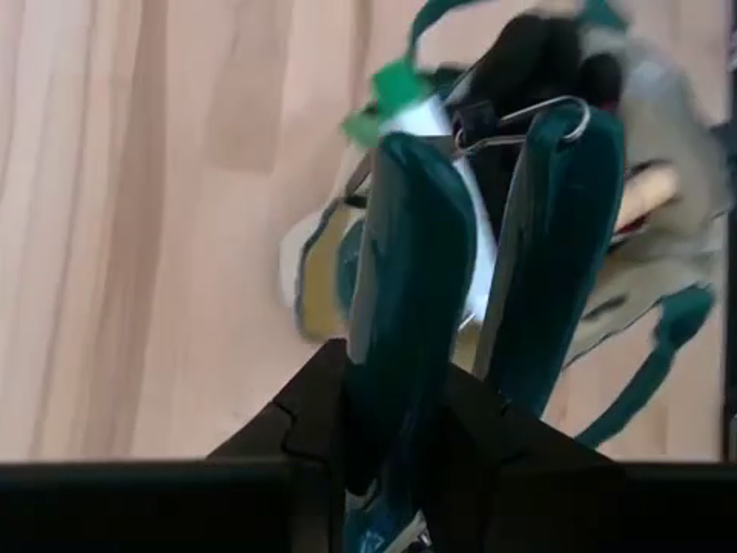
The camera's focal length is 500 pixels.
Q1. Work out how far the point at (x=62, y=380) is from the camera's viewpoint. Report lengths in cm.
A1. roughly 26.6 centimeters

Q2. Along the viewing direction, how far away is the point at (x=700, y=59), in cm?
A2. roughly 44.1 centimeters

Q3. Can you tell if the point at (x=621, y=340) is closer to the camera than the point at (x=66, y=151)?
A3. no

